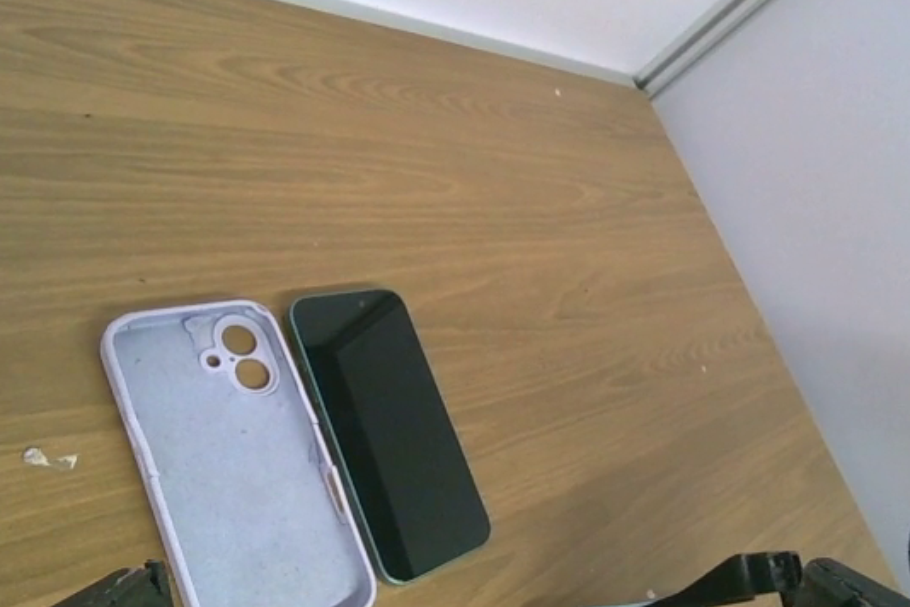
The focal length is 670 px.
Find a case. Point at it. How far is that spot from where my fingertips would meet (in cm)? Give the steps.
Where the fingertips would meet: pixel (478, 606), depth ≈ 9.5 cm
Case: pixel (242, 483), depth ≈ 28.1 cm
Forward = object depth - fingertip depth = 28.1 - 9.5 = 18.6 cm
Right of the fingertips ≈ -9.8 cm
Down from the fingertips ≈ 1.5 cm
Total distance = √(forward² + right² + down²) = √(18.6² + (-9.8)² + 1.5²) = 21.1 cm
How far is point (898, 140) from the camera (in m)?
0.622
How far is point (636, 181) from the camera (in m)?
0.626
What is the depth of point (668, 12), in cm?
67.9
